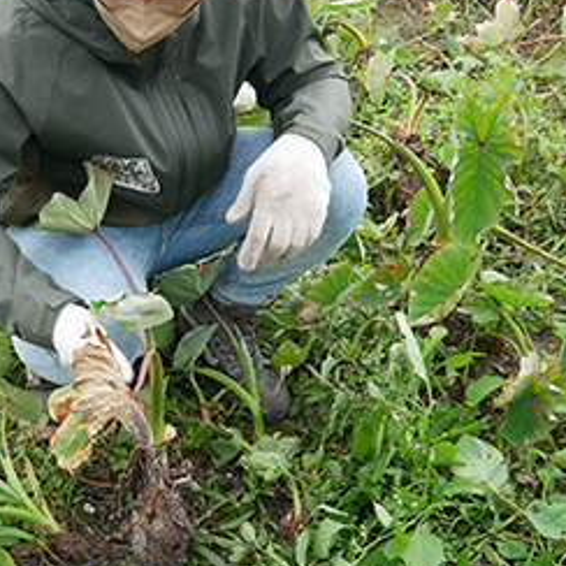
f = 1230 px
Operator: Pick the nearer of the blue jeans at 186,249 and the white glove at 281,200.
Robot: the white glove
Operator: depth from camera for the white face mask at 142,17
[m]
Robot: ~1.713 m
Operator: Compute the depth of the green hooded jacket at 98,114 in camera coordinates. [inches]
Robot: ~72.1 in
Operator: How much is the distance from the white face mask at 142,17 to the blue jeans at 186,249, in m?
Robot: ~0.552 m
